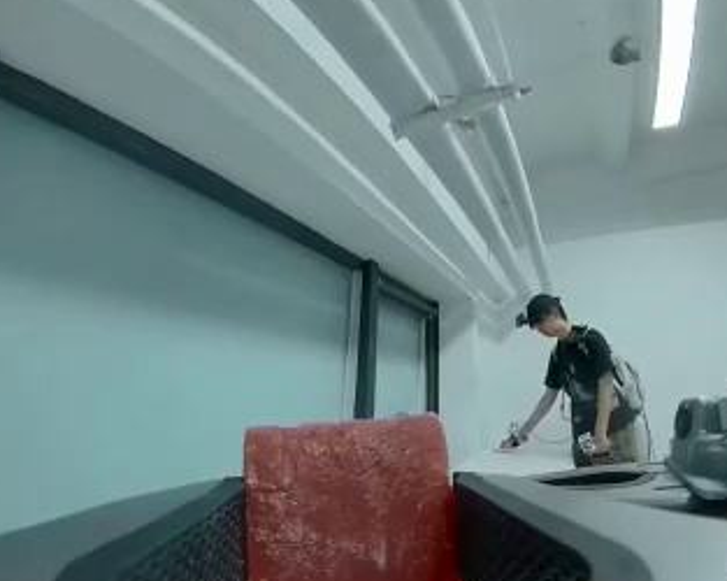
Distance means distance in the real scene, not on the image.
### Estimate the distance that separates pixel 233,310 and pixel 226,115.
Around 0.58 meters

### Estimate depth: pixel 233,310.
Around 1.08 meters

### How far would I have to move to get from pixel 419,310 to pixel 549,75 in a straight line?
Around 1.95 meters

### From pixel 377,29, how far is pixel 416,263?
Around 1.14 meters

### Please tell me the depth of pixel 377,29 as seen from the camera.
Around 0.75 meters

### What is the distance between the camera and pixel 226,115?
Around 0.76 meters

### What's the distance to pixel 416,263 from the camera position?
Around 1.75 meters

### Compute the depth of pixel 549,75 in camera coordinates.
Around 2.17 meters

